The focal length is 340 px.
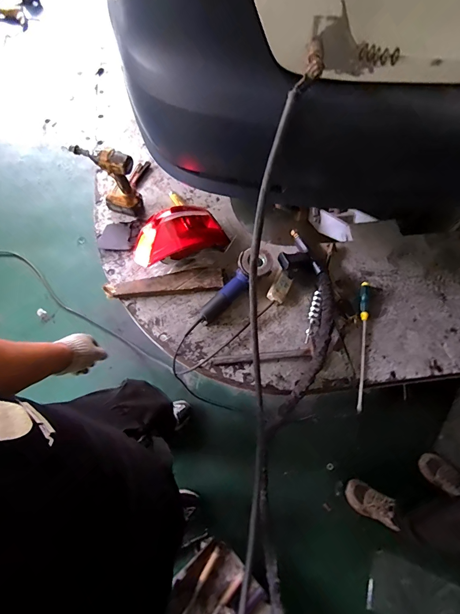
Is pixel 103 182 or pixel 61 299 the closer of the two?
pixel 103 182

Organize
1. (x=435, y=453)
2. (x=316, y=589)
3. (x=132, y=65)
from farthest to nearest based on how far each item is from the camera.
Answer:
(x=435, y=453) → (x=316, y=589) → (x=132, y=65)

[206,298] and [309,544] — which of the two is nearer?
[206,298]

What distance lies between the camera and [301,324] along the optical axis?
1.07 meters

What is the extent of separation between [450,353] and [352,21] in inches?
36.59

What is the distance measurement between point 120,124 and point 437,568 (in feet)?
6.80

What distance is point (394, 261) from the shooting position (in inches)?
45.89

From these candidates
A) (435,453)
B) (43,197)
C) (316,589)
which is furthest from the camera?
(43,197)

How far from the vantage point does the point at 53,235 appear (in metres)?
1.80

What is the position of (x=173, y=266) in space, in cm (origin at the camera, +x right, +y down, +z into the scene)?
(-18.7, -13.4, 112.0)

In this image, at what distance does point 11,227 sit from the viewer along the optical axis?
1790 millimetres

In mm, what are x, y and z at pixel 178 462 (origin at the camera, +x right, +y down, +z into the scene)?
(-206, 624, 1370)

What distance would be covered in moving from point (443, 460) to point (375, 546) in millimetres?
449

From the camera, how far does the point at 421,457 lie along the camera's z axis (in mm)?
1371

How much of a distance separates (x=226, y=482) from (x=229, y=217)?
1003 millimetres

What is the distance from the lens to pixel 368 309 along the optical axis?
1099 mm

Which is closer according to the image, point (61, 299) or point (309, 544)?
point (309, 544)

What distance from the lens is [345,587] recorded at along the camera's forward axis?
3.898 feet

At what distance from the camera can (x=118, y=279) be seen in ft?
3.65

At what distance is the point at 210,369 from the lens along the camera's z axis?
101.5 centimetres

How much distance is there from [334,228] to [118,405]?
3.767 ft

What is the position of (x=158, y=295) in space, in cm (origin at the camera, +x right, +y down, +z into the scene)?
(-23.0, -3.8, 109.6)

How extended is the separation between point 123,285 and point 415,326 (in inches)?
37.00
